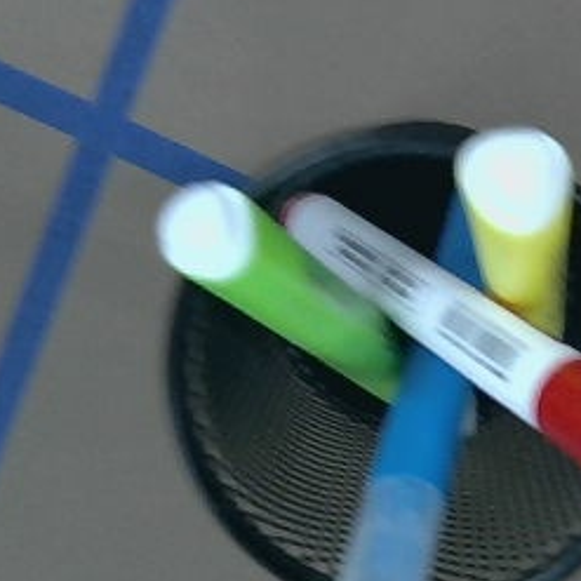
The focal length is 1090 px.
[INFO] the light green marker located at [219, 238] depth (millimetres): 168
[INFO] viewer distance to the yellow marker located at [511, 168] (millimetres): 169
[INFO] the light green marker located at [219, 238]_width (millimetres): 14
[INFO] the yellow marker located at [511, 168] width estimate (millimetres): 15
